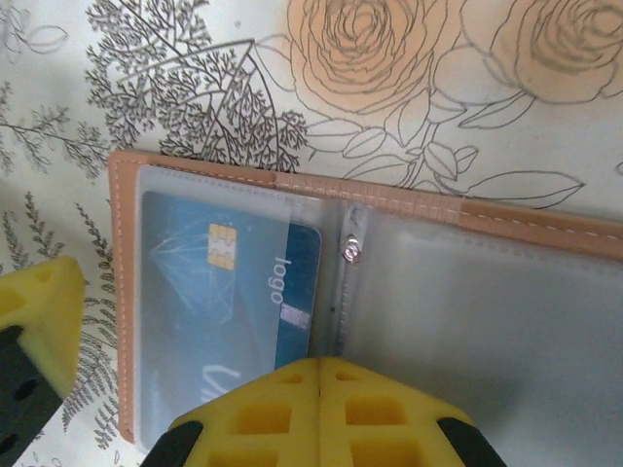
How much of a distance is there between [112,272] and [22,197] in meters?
0.05

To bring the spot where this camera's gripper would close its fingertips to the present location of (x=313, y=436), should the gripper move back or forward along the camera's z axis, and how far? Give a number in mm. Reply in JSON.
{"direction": "back", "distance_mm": 34}

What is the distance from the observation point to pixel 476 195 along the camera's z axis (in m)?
0.08

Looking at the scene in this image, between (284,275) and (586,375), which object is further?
(284,275)

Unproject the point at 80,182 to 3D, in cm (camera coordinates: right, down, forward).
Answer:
(-8.2, -1.8, 13.1)

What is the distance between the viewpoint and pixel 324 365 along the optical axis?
0.277ft

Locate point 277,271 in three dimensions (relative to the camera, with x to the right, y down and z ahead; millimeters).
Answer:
(-9, 10, 98)

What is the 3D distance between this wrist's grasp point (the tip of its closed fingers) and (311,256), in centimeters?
3.0

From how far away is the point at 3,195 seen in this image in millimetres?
152

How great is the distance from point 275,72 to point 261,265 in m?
0.05

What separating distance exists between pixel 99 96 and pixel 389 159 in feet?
0.32

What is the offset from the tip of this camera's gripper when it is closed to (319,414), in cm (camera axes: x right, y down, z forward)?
(0.0, -0.4, -2.8)

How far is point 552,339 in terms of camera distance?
7.7 centimetres

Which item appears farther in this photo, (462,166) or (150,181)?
(150,181)

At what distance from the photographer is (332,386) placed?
7.5 centimetres

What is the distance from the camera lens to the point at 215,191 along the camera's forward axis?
0.10 metres

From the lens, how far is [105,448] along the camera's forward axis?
0.15 metres

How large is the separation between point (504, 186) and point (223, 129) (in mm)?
71

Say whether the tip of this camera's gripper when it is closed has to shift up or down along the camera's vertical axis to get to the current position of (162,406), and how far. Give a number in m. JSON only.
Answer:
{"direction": "down", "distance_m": 0.023}

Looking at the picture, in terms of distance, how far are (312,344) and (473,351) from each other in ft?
0.13

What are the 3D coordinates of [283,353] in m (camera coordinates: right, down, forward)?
(-0.008, 0.032, 0.102)

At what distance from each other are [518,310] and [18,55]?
0.18m

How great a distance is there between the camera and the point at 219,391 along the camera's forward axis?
0.376ft

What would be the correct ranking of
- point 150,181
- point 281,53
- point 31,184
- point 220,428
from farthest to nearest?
point 31,184 > point 150,181 > point 281,53 > point 220,428

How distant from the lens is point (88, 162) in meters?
0.13

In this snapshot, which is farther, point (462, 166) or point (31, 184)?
point (31, 184)

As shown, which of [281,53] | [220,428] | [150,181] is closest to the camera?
[220,428]
